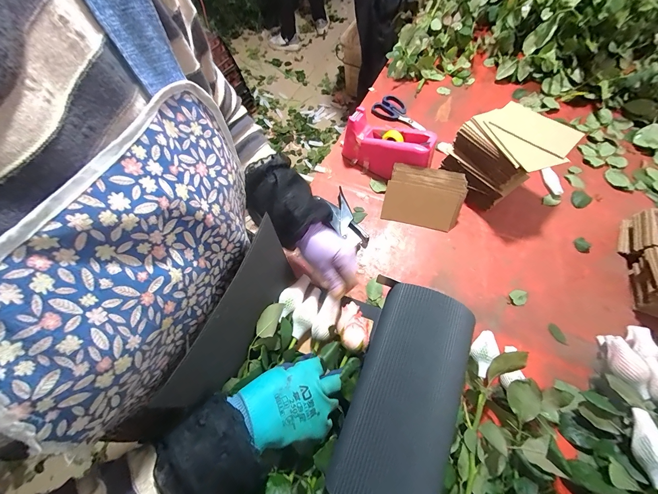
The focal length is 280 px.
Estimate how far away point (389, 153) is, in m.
0.569
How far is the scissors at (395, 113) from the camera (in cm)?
71.4
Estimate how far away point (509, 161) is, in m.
0.481
